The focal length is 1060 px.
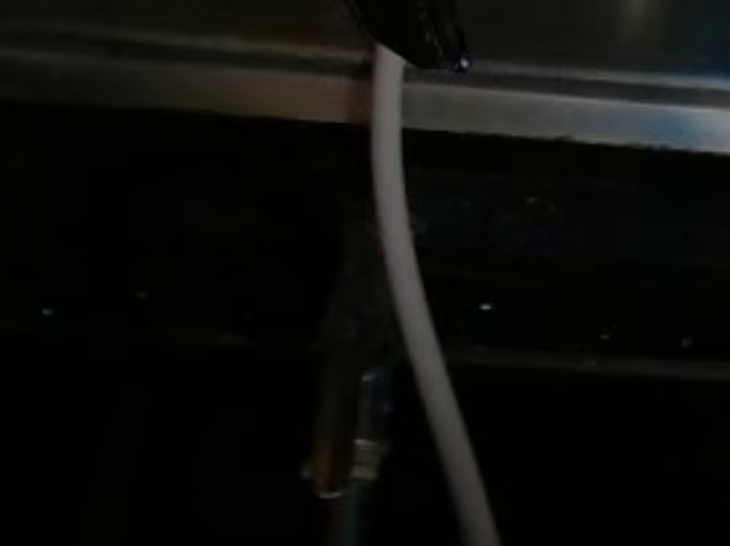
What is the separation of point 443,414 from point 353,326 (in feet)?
0.170

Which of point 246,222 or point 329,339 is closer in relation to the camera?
point 329,339

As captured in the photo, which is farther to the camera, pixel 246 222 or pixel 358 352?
pixel 246 222

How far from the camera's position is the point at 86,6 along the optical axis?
15.78 inches

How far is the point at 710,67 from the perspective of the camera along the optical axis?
0.378 m

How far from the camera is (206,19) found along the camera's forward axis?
1.304 ft

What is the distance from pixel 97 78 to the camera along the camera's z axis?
0.407 metres

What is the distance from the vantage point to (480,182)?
0.418 m

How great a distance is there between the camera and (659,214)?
43.2 cm

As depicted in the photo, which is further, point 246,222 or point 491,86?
point 246,222

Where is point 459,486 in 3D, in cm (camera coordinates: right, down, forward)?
(3.1, 6.8, 34.3)

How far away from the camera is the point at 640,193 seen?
16.43 inches

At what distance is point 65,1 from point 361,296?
153 mm

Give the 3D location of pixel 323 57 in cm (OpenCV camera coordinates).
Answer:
(-1.5, -8.0, 39.5)

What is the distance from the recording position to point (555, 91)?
0.388 meters

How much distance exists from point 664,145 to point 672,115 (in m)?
0.014

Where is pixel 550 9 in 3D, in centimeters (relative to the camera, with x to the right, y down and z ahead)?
(7.0, -10.0, 39.1)

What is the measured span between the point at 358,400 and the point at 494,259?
0.115 m

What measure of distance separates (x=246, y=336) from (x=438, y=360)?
141mm

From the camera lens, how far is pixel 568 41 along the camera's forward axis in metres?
0.388

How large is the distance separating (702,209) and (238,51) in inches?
7.72
